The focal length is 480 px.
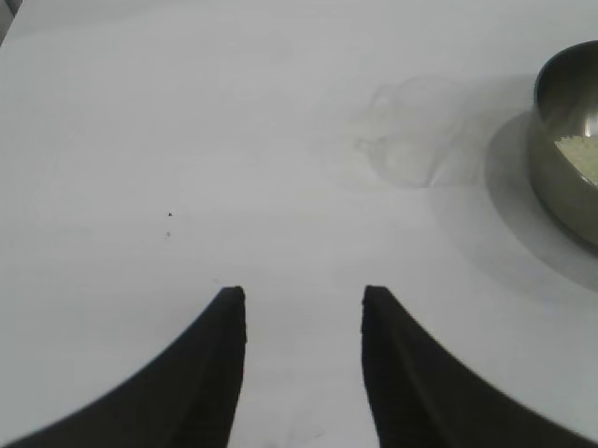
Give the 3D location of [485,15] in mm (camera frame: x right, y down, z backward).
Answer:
(219, -238, -590)

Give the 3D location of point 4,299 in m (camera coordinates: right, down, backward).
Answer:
(-0.218, 0.064, -0.353)

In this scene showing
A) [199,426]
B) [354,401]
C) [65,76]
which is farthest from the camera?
[65,76]

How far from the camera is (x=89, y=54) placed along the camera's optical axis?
50.8 centimetres

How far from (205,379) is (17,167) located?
1.367 feet

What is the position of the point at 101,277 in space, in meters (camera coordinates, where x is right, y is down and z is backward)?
(-0.154, 0.050, -0.366)

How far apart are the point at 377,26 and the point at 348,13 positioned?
0.041 m

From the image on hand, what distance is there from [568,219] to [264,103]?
0.290 metres

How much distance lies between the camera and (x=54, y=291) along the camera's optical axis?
35.8cm

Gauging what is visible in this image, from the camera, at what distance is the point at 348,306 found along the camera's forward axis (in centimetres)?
36.3

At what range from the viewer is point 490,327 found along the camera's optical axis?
0.355 m

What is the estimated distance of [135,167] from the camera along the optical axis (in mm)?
427

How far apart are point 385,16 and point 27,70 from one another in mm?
395

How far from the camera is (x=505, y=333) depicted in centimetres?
35.3

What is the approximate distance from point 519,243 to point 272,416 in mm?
241

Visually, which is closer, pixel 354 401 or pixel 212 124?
pixel 354 401

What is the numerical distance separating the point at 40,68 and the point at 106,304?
0.281 m

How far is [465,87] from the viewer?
51.3 cm

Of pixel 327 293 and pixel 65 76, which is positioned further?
pixel 65 76

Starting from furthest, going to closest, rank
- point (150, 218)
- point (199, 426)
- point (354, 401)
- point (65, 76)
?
point (65, 76) → point (150, 218) → point (354, 401) → point (199, 426)

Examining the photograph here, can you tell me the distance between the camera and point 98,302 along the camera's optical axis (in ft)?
1.165

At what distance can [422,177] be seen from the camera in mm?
440
